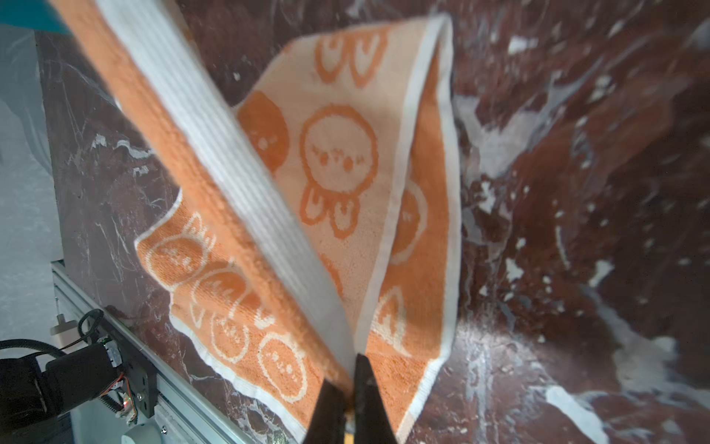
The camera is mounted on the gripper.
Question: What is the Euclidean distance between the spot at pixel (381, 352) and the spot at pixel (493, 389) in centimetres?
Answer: ~5.7 centimeters

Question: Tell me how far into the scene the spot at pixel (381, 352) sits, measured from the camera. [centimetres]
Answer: About 14.5 centimeters.

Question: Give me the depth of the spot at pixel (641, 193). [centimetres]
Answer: Around 8.9 centimeters.

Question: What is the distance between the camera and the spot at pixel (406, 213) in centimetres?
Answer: Estimated at 12.5 centimeters.

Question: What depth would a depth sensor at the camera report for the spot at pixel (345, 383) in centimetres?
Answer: 7.8 centimeters, roughly.

